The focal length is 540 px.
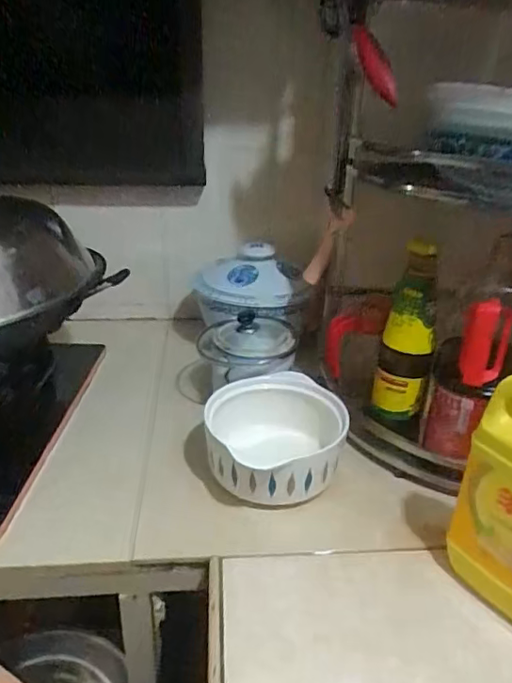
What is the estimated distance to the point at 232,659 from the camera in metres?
0.481

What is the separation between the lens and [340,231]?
2.494 feet

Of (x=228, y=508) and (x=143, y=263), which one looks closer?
(x=228, y=508)

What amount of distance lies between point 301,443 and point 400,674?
30.9cm

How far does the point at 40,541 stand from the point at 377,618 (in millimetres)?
361

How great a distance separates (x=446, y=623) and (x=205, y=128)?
0.827 m

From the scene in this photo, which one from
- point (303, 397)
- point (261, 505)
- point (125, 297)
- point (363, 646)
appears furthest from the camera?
point (125, 297)

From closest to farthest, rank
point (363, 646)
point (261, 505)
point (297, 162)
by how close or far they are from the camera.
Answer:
point (363, 646) → point (261, 505) → point (297, 162)

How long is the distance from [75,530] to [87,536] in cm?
1.9

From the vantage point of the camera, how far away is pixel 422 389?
0.709 meters

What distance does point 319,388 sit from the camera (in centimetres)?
73.0

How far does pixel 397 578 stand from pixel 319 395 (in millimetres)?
249

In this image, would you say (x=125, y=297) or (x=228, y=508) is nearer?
(x=228, y=508)

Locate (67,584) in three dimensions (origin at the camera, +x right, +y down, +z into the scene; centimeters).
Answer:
(-20.0, 25.8, 57.7)

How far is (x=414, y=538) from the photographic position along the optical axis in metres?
0.603

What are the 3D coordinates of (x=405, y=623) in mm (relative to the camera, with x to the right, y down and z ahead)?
(140, 265, 512)

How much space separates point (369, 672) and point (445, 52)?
0.559m

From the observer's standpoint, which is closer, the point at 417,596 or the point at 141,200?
the point at 417,596

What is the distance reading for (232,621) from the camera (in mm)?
514

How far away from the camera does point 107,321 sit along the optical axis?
3.472ft

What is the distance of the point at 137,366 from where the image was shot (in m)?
0.955

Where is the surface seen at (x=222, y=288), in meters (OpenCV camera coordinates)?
(-0.055, -0.088, 0.902)

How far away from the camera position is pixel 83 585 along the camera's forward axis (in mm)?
580
